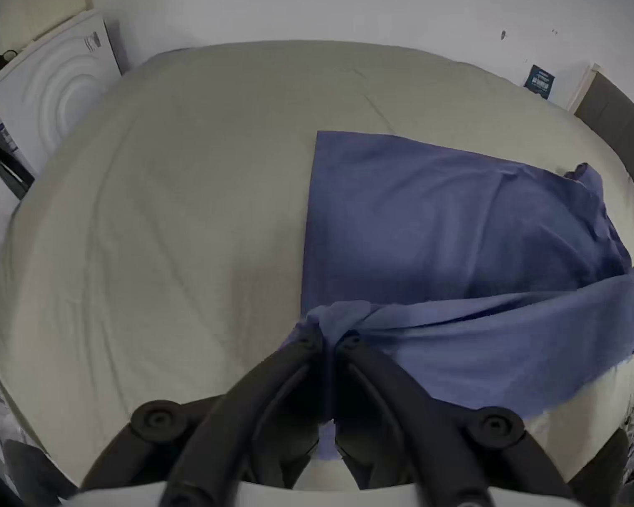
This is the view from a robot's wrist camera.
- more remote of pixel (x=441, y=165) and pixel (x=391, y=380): Pixel (x=441, y=165).
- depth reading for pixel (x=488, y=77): 20.2in.
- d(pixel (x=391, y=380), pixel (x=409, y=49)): 37.8in.
